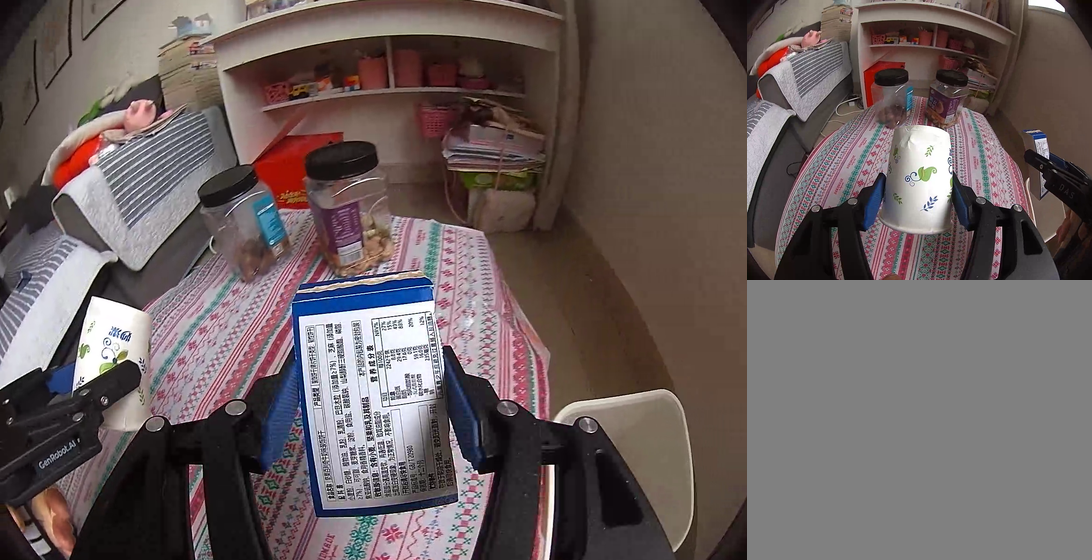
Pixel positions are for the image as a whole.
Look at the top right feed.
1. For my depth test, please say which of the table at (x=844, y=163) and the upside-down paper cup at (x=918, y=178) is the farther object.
the table
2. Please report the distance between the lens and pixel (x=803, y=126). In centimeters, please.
47.8 centimeters
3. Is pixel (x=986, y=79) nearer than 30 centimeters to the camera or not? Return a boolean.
false
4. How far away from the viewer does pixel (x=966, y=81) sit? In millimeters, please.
320 millimeters
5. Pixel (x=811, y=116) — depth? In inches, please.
21.2 inches
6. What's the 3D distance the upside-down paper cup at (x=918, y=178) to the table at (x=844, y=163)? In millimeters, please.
274 millimeters
